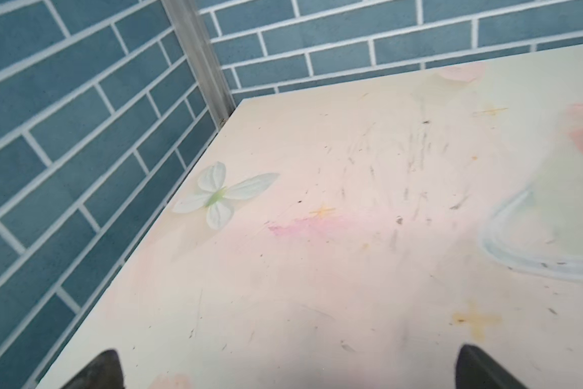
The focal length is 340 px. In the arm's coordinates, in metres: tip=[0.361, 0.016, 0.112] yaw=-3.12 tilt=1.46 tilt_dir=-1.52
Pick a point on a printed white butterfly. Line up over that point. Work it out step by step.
Printed white butterfly: at (222, 193)
Where the gripper would land: below the image
Offset right in the image ~ -0.098 m
Offset up in the image ~ 0.241 m
Image right, in the arm's axes = (cos(yaw), sin(yaw)) = (cos(-3.12), sin(-3.12)) = (-1.000, -0.022)
Image up, in the arm's axes = (-sin(yaw), cos(yaw)) = (0.022, -1.000)
Move = offset right * image right + offset up * image up = -0.098 * (-1.000, -0.022) + 0.241 * (0.022, -1.000) = (0.103, -0.239) m
Goal = tip + move = (0.361, 0.016) + (0.103, -0.239) = (0.464, -0.223) m
Length of the move = sqrt(0.103**2 + (-0.239)**2) = 0.260 m
Lined up before moving (within 0.02 m)? 0.260 >= 0.02, so no
